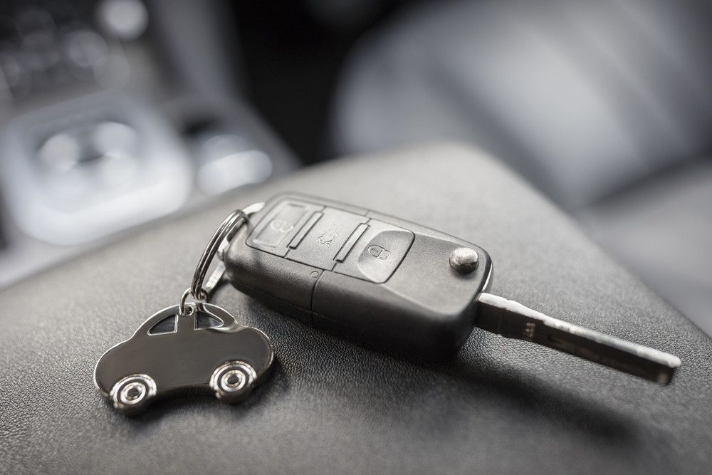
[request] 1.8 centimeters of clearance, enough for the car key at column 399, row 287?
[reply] No.
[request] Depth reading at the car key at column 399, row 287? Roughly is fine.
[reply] 25 centimeters.
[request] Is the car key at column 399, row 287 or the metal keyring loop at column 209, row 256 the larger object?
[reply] The car key.
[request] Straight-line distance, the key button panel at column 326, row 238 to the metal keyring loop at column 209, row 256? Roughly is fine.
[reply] 3 centimeters.
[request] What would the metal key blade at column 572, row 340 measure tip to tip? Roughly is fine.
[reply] 5 centimeters.
